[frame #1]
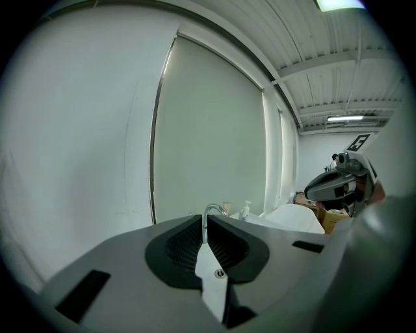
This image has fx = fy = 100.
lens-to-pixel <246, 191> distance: 1.0 m.
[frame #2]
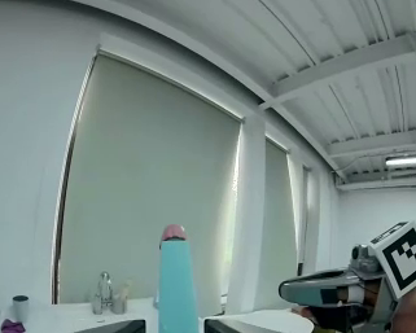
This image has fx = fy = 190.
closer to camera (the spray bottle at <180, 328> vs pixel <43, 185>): The spray bottle at <180, 328>.
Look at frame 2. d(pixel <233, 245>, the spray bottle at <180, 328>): 1.8 m.
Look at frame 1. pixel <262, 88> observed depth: 1.3 m.
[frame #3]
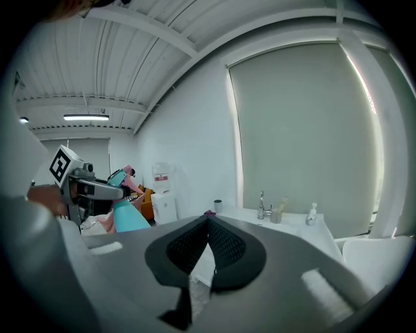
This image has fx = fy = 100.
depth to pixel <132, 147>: 3.4 m.
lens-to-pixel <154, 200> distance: 1.3 m.
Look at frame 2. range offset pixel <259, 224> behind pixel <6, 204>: 1.2 m.
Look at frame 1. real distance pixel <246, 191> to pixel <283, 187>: 1.2 m.
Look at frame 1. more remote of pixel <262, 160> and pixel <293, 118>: Pixel <293, 118>.
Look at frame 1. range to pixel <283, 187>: 1.6 m.
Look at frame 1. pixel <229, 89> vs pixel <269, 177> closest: Pixel <229, 89>.
